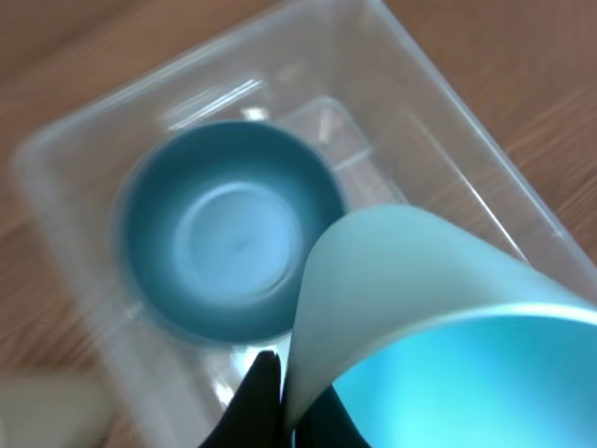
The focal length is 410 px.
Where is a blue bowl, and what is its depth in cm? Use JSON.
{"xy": [231, 200], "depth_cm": 35.4}
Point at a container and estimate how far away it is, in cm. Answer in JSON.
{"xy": [320, 69], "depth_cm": 42.8}
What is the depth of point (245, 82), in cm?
32.1
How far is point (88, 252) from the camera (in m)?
0.258
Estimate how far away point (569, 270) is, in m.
0.256
